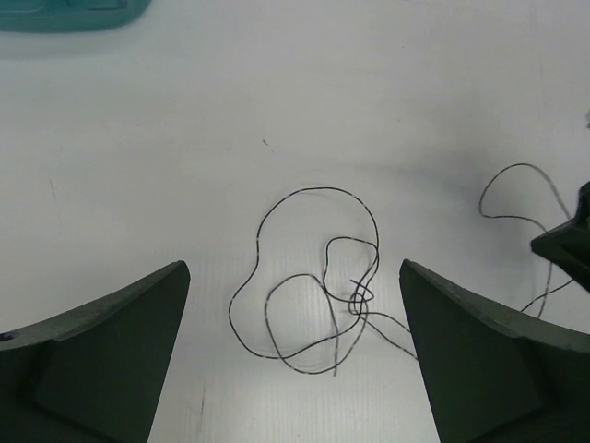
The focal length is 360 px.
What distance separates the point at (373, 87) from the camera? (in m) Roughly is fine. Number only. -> 0.35
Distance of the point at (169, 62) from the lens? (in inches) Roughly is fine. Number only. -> 13
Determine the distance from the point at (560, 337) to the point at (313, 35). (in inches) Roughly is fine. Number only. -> 14
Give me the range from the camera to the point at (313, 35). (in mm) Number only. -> 354
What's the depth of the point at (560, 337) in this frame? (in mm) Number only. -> 72
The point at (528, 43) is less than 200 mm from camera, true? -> no
